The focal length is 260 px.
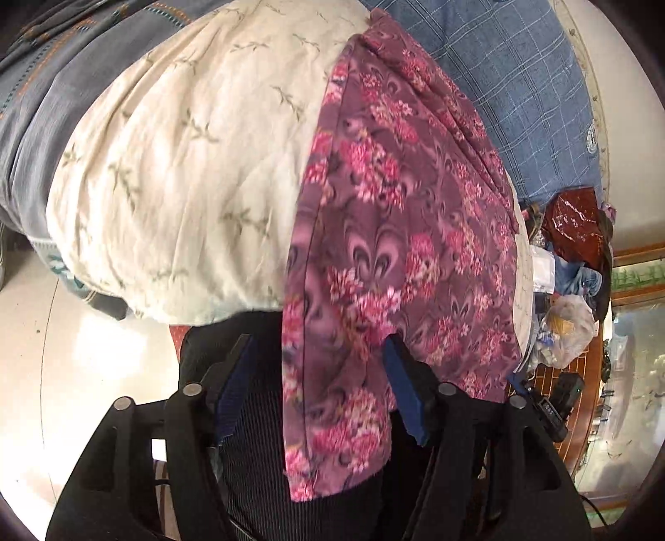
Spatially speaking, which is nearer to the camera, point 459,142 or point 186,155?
point 186,155

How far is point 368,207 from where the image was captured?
0.526 ft

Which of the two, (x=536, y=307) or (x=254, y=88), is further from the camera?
(x=536, y=307)

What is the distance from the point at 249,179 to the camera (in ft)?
0.43

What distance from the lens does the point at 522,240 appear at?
0.49m

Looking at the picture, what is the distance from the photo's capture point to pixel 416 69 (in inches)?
8.17

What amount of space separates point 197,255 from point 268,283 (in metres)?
0.04

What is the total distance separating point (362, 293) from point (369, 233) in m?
0.04

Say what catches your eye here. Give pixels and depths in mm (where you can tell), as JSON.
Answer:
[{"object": "wooden table", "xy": [578, 366]}, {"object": "purple floral garment", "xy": [399, 233], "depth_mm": 178}]

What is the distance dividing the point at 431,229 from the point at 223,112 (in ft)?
0.61

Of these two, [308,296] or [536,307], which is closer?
[308,296]

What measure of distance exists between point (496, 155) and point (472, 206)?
240 millimetres

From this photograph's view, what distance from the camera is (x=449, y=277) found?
0.23m

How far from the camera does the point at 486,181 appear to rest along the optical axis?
1.002ft

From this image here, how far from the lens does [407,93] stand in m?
0.20

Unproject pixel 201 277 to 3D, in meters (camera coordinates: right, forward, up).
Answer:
(-0.069, 0.137, -0.003)

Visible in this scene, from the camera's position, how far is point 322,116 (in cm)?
14.7

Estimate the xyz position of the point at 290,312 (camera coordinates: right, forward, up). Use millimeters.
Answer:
(-15, 125, -20)
